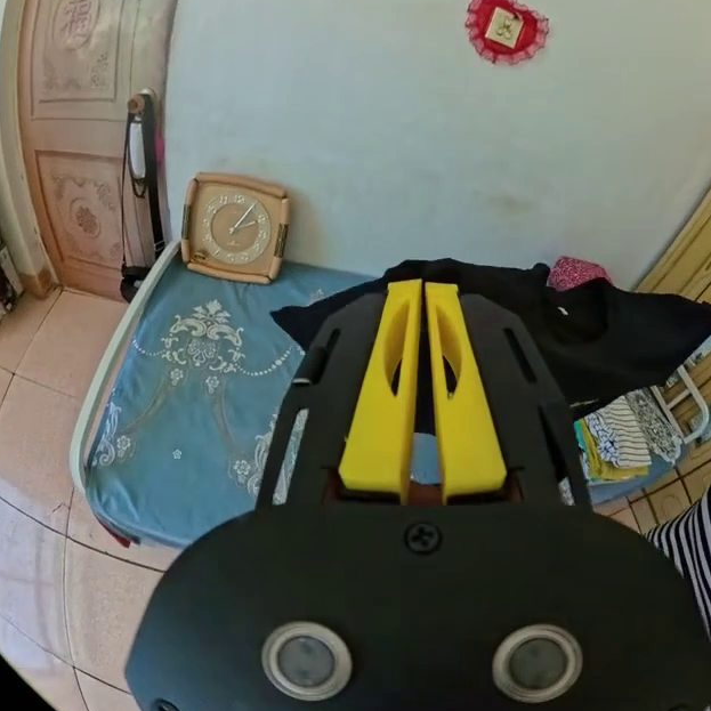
(1) Which sits closer to the camera, point (366, 466) or point (520, 187), in this frame?
Solution: It's point (366, 466).
(2) Give the depth of point (244, 407) relative to the camera. Round it.
Solution: The camera is 90 cm from point (244, 407).
(3) Where in the image can you see the blue patterned sheet?
Solution: (178, 388)
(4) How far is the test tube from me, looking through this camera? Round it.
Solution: I can't see the test tube here.
